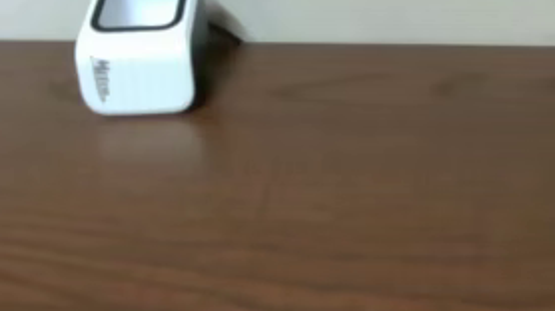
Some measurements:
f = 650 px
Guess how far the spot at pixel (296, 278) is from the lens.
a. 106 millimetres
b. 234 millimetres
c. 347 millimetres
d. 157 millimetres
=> c
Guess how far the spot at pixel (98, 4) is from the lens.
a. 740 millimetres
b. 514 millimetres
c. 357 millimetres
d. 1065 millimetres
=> b
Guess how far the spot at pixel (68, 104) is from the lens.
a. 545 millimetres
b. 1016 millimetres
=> a
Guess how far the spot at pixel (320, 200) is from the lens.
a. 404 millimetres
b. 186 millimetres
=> a
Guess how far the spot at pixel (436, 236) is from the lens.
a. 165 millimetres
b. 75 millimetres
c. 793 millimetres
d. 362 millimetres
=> d
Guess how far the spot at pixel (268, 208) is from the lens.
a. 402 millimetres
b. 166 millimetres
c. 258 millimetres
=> a
